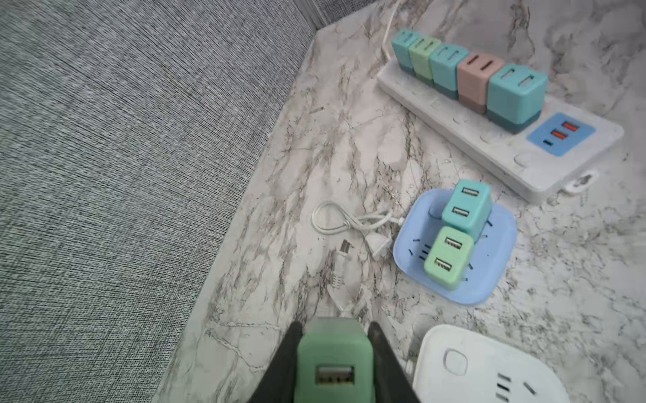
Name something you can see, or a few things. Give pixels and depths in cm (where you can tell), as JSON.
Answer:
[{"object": "coiled white cable", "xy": [350, 222]}, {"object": "long white power strip", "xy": [454, 121], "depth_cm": 26.5}, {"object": "blue square socket block", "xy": [496, 279], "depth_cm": 19.3}, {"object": "white square socket block", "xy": [472, 366], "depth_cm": 19.8}, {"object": "green plug", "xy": [332, 362], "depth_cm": 7.3}]

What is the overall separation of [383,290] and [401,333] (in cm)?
4.4

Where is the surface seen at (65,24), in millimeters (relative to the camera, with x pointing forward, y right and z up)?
(341, -401, 256)

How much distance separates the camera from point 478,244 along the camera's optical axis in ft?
0.672

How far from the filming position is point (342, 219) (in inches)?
13.12

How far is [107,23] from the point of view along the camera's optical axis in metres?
0.374

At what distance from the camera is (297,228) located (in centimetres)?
37.4

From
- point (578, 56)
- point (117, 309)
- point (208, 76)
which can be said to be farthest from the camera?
point (208, 76)

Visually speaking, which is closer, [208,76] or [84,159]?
[84,159]

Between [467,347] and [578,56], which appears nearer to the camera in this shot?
[467,347]

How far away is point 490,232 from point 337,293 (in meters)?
0.182

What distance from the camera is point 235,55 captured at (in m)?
0.534

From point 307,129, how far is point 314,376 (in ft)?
1.451

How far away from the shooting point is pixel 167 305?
1.586ft

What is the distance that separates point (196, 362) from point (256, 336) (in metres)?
0.146

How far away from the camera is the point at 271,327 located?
1.076 feet

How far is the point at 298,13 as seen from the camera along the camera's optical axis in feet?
2.166

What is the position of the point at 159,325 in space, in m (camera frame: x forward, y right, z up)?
(0.475, -0.362, -0.238)
